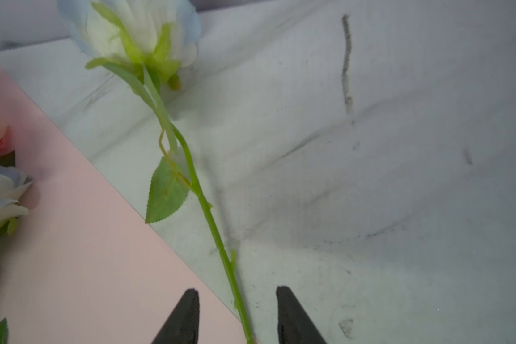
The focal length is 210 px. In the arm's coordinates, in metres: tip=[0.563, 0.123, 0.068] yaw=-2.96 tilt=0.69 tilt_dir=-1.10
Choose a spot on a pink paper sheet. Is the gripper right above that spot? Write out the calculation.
Pink paper sheet: at (87, 276)
Spot straight below the gripper: (249, 273)
Offset right in the picture ≈ -0.133 m
Offset up in the picture ≈ -0.008 m
Picture right, in the arm's axes = (cos(yaw), sin(yaw)) = (cos(-2.96), sin(-2.96)) = (-0.984, -0.181)
Picture up, in the arm's axes = (-sin(yaw), cos(yaw)) = (0.181, -0.984)
Move = offset right · picture right + offset up · picture up = -0.133 · (-0.984, -0.181) + (-0.008) · (0.181, -0.984) = (0.129, 0.032) m
New position = tip + move = (0.563, 0.123) + (0.129, 0.032) = (0.692, 0.155) m
Length of the move = √(0.129² + 0.032²) = 0.133 m
Lined up (within 0.02 m)? 0.133 ≥ 0.02, so no
